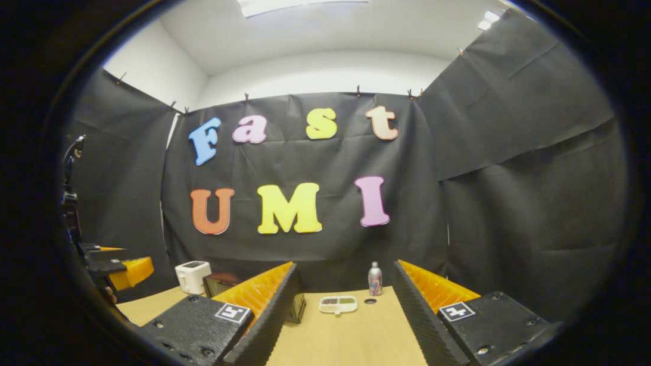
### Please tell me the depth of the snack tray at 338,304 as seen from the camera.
0.646 meters.

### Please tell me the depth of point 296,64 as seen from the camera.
1.617 meters.

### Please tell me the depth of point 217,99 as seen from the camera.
1.547 meters.

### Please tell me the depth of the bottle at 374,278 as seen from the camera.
0.718 meters.

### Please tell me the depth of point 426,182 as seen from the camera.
0.988 meters.

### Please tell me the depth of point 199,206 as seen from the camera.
0.941 meters.

